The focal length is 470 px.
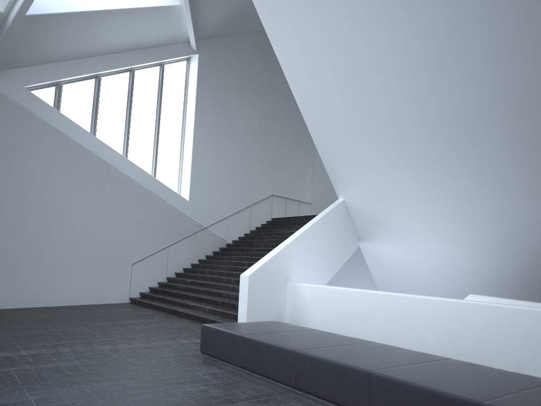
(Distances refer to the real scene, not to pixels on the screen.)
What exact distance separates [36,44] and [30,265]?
601 centimetres

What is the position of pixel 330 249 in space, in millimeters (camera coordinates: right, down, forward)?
(1857, 1419, 14381)

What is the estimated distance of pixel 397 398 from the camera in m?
4.34

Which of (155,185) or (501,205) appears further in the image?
(155,185)

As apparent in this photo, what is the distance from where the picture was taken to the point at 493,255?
466 inches

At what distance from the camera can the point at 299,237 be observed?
491 inches

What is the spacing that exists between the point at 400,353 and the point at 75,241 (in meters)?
11.3

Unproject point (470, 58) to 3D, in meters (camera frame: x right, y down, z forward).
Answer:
(3.43, -2.46, 8.00)

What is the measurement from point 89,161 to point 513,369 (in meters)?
12.6

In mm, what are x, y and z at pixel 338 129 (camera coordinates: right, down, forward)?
(1825, -1952, 12499)

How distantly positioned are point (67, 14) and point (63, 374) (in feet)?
32.2

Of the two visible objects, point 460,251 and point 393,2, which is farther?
point 460,251

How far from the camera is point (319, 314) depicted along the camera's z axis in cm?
1075

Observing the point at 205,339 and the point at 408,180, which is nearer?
the point at 205,339

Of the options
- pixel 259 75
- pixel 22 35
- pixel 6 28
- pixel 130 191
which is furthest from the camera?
pixel 259 75

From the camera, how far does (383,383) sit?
176 inches

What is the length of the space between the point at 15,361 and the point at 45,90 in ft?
32.4

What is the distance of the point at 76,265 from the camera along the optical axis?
557 inches

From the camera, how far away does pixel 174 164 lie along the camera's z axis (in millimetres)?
18127

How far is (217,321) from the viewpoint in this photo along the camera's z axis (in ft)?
35.7

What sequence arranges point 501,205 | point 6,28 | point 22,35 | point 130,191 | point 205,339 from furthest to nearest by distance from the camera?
point 130,191 > point 22,35 > point 6,28 > point 501,205 > point 205,339

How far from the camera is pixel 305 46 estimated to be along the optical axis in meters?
10.9

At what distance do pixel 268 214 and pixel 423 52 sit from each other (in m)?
13.8
